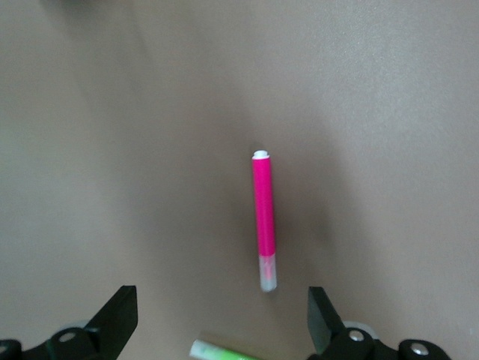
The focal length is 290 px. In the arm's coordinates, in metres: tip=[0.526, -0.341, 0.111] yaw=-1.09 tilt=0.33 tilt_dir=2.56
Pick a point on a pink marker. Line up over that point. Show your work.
Pink marker: at (262, 164)
Spot straight below the gripper: (263, 225)
Gap right in the picture ≈ -0.001 m
Gap up in the picture ≈ 0.055 m
Picture right, in the arm's axes = (cos(yaw), sin(yaw)) = (cos(-1.09), sin(-1.09)) = (0.462, -0.887)
Picture up, in the arm's axes = (-sin(yaw), cos(yaw)) = (0.887, 0.462)
Move = gap right × picture right + gap up × picture up = -0.001 × (0.462, -0.887) + 0.055 × (0.887, 0.462) = (0.048, 0.026) m
Target = tip + move = (0.526, -0.341) + (0.048, 0.026) = (0.574, -0.315) m
Distance to move = √(0.048² + 0.026²) = 0.055 m
Already lined up (within 0.02 m)? 0.055 ≥ 0.02, so no
